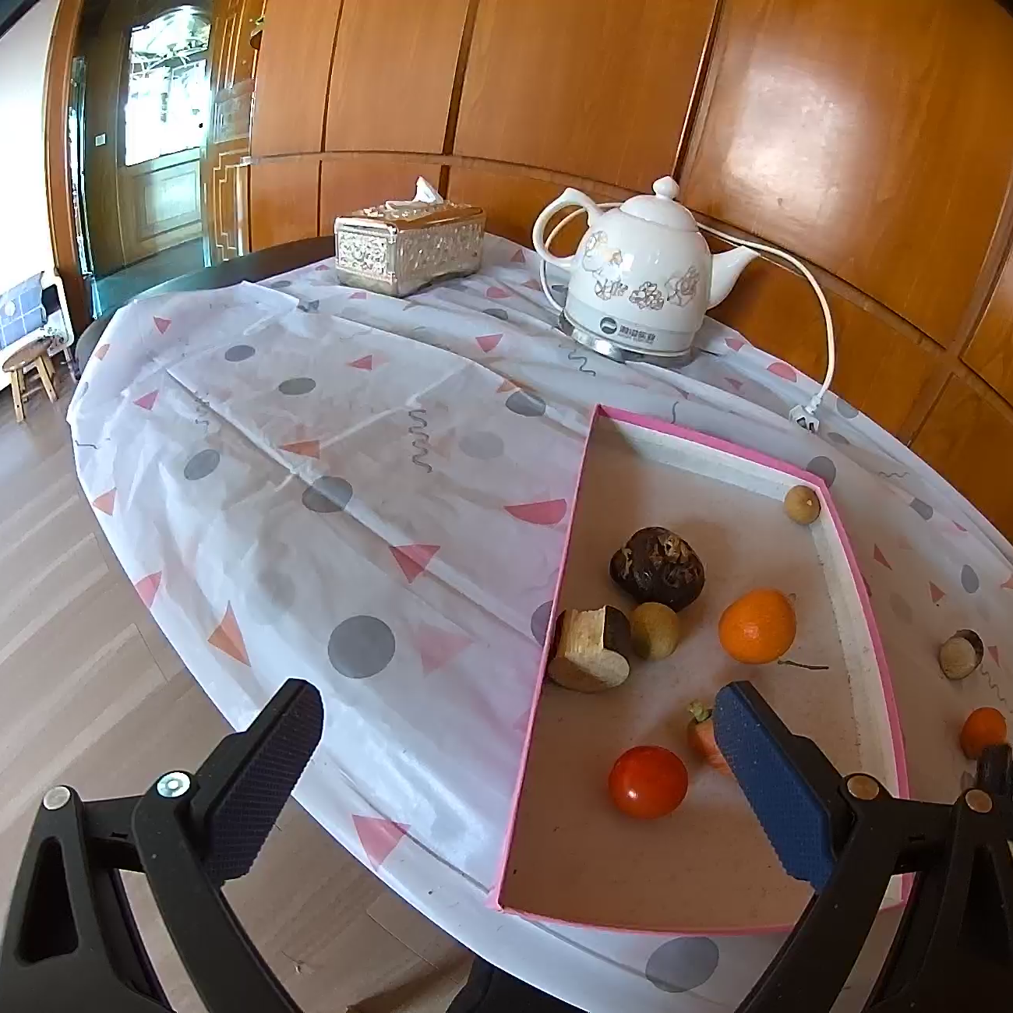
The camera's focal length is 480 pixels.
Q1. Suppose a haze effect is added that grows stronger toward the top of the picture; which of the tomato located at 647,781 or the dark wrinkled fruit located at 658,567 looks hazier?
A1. the dark wrinkled fruit

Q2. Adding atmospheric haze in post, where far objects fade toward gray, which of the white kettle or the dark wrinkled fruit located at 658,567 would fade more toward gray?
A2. the white kettle

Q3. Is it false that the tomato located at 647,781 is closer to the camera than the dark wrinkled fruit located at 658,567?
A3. no

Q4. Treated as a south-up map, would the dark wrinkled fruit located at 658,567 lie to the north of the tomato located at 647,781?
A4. no

